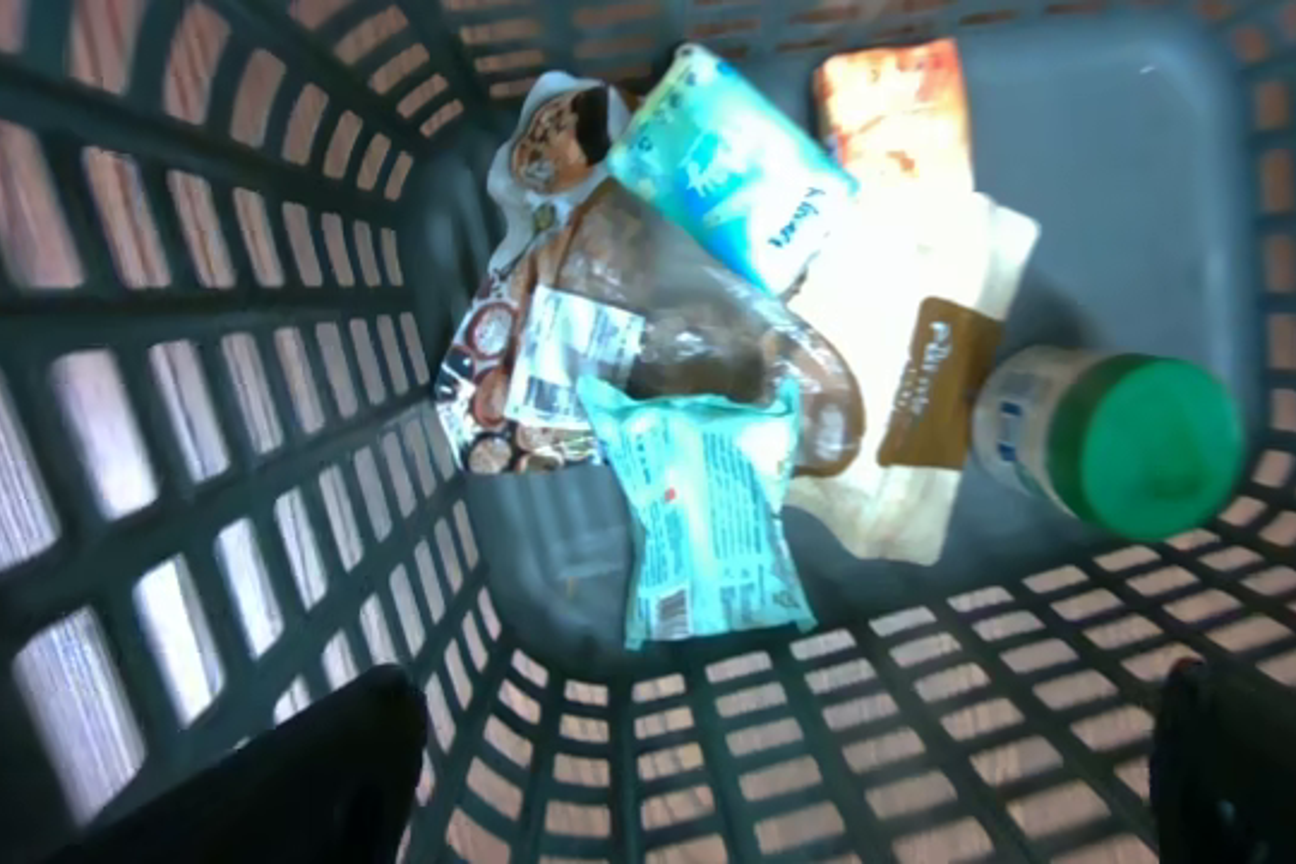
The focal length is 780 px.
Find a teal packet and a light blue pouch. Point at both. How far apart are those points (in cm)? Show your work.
Teal packet: at (706, 502), depth ~ 27.9 cm
Light blue pouch: at (745, 178), depth ~ 25.9 cm
Difference in the image plane ~ 11.0 cm
Depth difference = 27.9 - 25.9 = 2.0 cm
Distance = sqrt(difference in the image plane**2 + depth difference**2) = sqrt(11.0**2 + 2.0**2) = 11.2 cm
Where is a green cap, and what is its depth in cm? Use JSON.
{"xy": [1129, 438], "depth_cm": 27.0}
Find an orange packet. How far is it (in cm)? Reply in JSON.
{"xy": [894, 109], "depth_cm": 29.1}
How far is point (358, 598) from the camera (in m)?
0.20
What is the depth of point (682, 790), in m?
0.26
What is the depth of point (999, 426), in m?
0.32
